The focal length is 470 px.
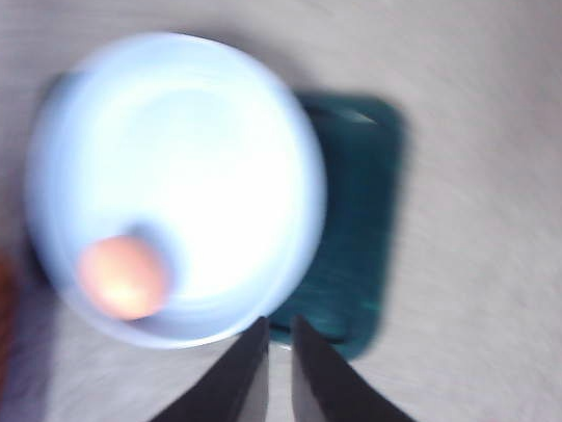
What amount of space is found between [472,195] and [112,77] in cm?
25.0

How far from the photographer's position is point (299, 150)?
29.7 cm

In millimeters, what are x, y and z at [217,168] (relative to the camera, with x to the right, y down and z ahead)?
(-44, -29, 324)

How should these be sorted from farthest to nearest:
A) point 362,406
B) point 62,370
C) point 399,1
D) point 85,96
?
point 62,370, point 85,96, point 399,1, point 362,406

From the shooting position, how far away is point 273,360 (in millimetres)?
315

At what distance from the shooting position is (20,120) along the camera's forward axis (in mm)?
383

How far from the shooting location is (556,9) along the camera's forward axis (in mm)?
282

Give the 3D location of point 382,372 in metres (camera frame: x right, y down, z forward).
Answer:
(0.064, 0.102, 0.295)

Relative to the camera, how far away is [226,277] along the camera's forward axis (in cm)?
32.0

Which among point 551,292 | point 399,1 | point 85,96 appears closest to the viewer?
point 551,292

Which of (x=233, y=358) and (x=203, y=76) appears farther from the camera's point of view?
(x=203, y=76)

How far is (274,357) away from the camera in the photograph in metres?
0.32

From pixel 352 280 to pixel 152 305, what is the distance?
0.431 feet

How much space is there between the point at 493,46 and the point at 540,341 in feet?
0.58

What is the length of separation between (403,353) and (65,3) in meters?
0.36

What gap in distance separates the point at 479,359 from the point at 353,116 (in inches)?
6.57

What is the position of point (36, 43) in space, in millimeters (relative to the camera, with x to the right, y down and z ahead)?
(-198, -136, 383)

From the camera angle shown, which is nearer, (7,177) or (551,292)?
(551,292)

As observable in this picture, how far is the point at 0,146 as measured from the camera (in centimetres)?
38.6

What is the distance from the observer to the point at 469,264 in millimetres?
286

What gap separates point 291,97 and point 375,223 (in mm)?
102

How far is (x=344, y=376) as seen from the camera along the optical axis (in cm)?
8.9

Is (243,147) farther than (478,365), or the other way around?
(243,147)
